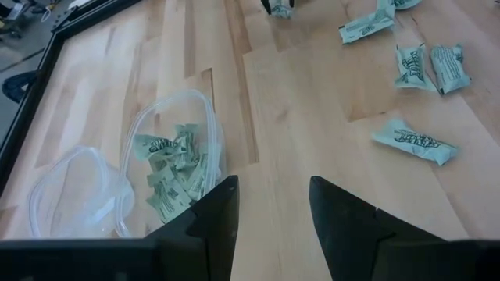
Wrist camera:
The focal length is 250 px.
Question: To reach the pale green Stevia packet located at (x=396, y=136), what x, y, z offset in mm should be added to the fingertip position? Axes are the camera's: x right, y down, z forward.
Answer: 105, -24, 92

